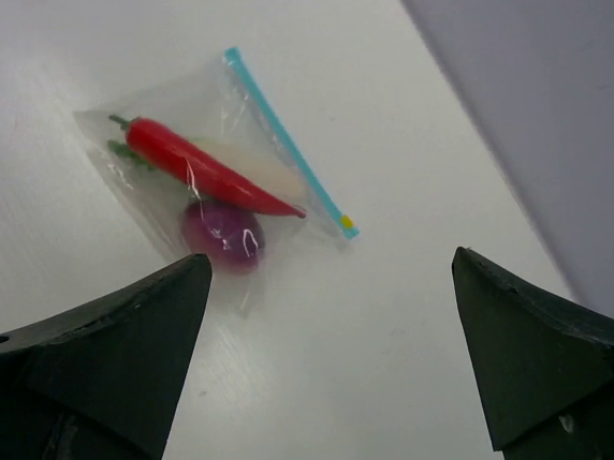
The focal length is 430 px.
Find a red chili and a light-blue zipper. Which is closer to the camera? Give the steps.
Red chili: pixel (165, 149), depth ≈ 34.8 cm
Light-blue zipper: pixel (232, 57), depth ≈ 44.7 cm
Comparison: 34.8 < 44.7
Closer: red chili
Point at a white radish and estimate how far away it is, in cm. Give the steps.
Pixel: (263, 169)
Endpoints: (217, 141), (305, 195)
Size in the image = √((305 - 217)² + (195 - 141)²) = 103 px
True size ≈ 10.4 cm
Distance from the camera = focal length · true size / size in the image = 430 · 10.4 / 103 = 43.4 cm
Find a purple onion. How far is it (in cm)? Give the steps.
Pixel: (225, 232)
Endpoints: (182, 222), (263, 249)
Size in the image = √((263 - 182)² + (249 - 222)²) = 85 px
True size ≈ 8.0 cm
Distance from the camera = focal length · true size / size in the image = 430 · 8.0 / 85 = 40.5 cm
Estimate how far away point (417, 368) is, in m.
0.46
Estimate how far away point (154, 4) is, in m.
0.42
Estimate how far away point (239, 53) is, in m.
0.45
